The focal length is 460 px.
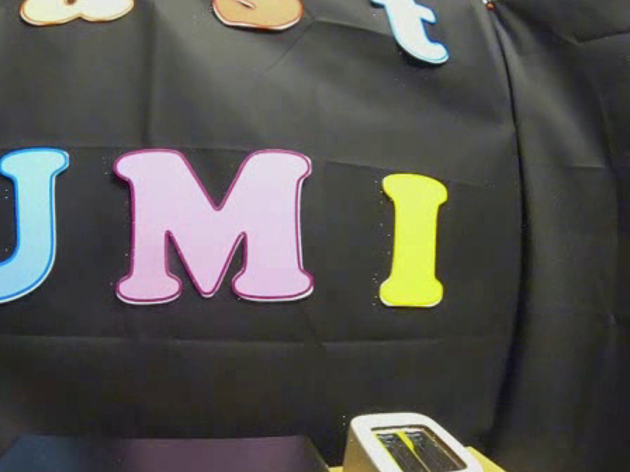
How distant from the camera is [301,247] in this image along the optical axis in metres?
0.860

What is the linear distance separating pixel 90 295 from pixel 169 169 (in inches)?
11.50

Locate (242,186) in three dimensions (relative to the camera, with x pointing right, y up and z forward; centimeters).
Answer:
(-12.7, 10.5, 82.9)

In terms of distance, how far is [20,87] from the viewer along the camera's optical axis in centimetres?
68.2

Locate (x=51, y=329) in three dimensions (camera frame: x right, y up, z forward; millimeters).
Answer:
(-444, -174, 674)

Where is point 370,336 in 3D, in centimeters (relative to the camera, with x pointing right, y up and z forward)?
(11.5, -22.1, 89.3)

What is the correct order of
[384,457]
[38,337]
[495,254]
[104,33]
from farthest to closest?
[495,254] > [104,33] > [38,337] > [384,457]

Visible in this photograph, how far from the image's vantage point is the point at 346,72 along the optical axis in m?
0.945

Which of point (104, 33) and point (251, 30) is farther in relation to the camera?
point (251, 30)

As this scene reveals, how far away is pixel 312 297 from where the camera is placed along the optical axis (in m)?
0.858

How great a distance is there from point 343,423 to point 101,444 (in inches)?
23.35

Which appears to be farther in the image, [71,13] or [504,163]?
[504,163]

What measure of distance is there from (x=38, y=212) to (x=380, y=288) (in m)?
0.661

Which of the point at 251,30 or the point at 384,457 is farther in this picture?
the point at 251,30

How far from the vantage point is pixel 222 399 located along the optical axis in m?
0.767

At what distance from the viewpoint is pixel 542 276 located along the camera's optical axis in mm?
1042

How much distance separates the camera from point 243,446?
390 mm

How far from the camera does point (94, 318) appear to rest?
2.319 ft

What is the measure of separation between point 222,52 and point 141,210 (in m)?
0.400

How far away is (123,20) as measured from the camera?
2.511ft

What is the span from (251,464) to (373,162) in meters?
0.732

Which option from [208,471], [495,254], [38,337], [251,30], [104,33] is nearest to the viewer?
[208,471]

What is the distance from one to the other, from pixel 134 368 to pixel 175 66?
64.9 centimetres
